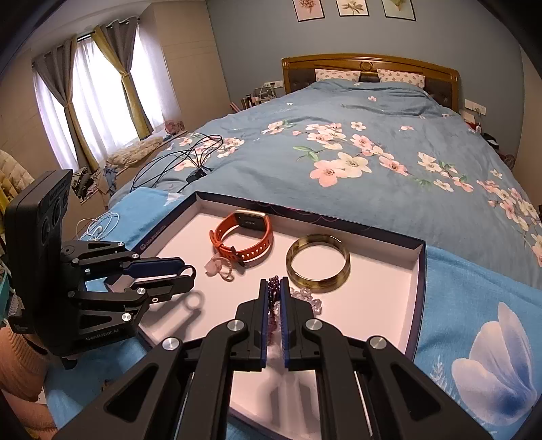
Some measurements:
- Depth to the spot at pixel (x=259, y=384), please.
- 12.7 cm
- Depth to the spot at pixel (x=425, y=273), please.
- 13.4 cm
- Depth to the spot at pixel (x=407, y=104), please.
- 100.3 cm
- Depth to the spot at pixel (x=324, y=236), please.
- 21.2 cm
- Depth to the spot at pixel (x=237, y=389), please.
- 12.6 cm
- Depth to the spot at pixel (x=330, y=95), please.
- 124.6 cm
